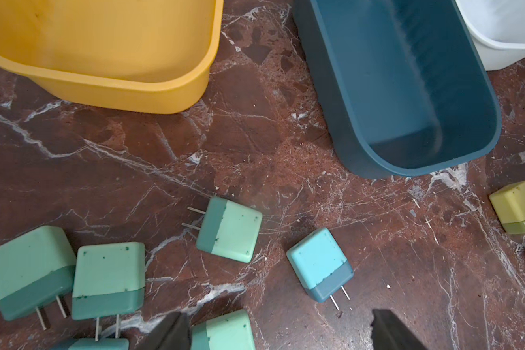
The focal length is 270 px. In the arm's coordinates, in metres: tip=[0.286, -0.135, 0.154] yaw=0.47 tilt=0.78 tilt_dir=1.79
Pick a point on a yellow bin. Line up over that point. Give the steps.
Yellow bin: at (95, 16)
Where the gripper would land: (240, 284)
Offset right in the picture ≈ -0.144 m
Offset up in the picture ≈ 0.225 m
Picture right, in the arm's axes = (cos(yaw), sin(yaw)) = (cos(0.47), sin(0.47)) = (0.892, 0.453)
Picture up, in the arm's axes = (-sin(yaw), cos(yaw)) = (-0.453, 0.892)
Move = offset right × picture right + offset up × picture up = -0.144 × (0.892, 0.453) + 0.225 × (-0.453, 0.892) = (-0.230, 0.135) m
New position = tip + move = (0.286, -0.135) + (-0.230, 0.135) = (0.056, 0.000) m
Length of the move = √((-0.230)² + 0.135²) = 0.267 m
Lined up already (within 0.02 m)? 0.267 ≥ 0.02, so no
